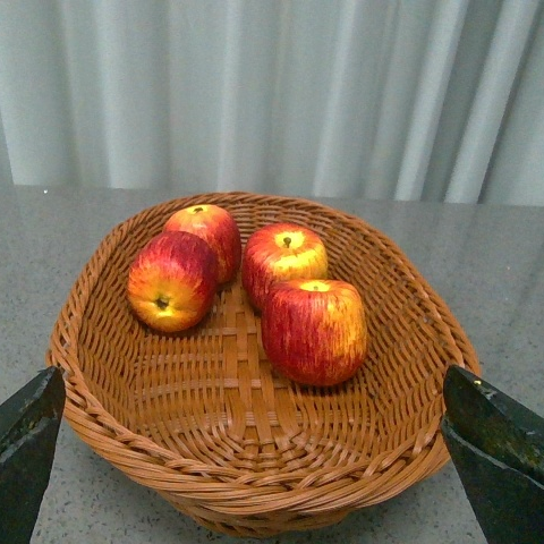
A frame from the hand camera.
axial distance tip to the apple at (313, 317): 139 millimetres
the apple at (313, 317) left or right of hand: right
